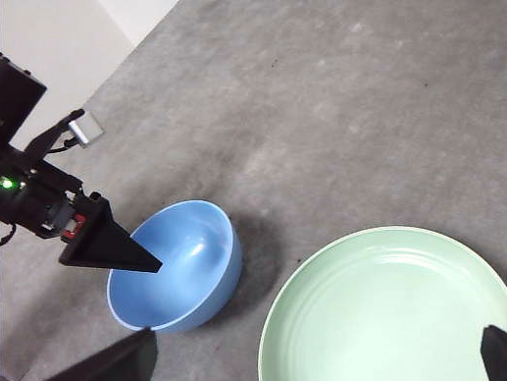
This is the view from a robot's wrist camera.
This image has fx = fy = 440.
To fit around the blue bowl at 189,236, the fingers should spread 130 mm.
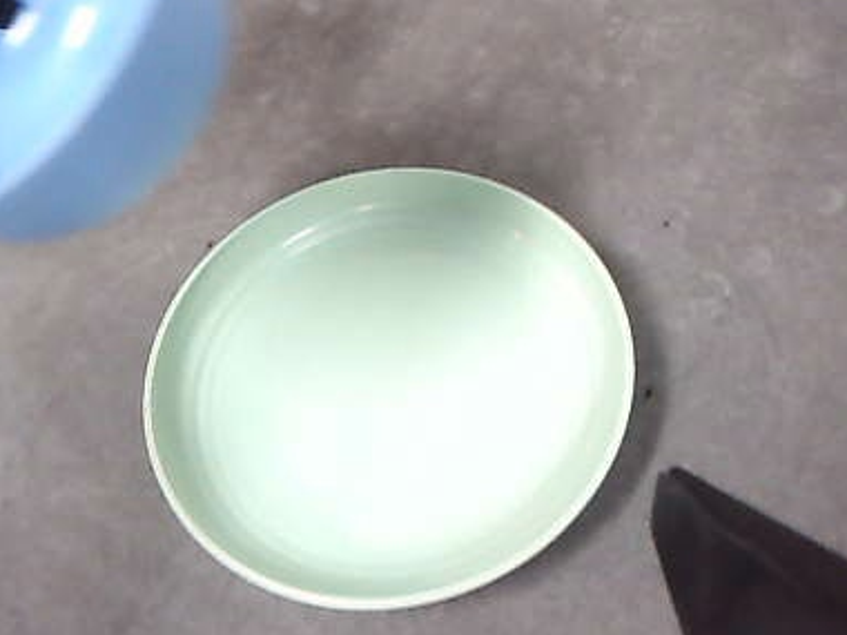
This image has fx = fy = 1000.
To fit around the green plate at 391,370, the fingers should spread 196 mm.
